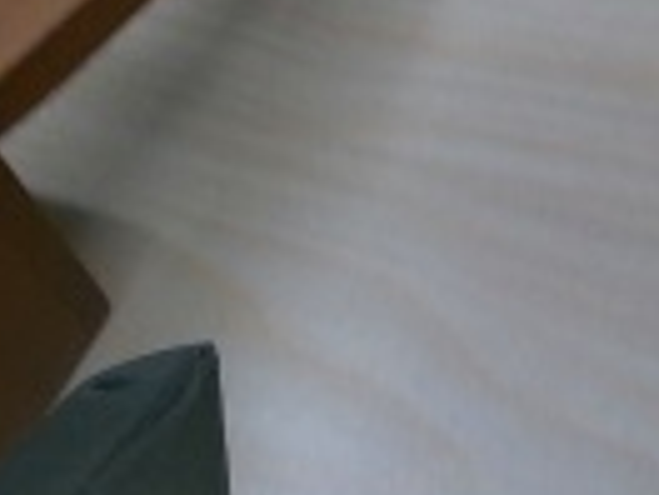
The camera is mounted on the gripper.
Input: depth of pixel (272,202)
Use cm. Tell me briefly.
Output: The camera is separated from pixel (272,202) by 19.8cm.
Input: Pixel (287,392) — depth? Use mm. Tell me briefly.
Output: The distance from the camera to pixel (287,392) is 177mm.
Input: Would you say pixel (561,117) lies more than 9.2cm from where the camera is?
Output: Yes
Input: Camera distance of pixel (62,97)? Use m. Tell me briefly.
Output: The camera is separated from pixel (62,97) by 0.223m.
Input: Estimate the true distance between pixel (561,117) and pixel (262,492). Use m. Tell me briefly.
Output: Pixel (262,492) lies at a distance from pixel (561,117) of about 0.085m.
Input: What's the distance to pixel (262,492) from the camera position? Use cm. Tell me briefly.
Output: In this image, the depth of pixel (262,492) is roughly 16.8cm.
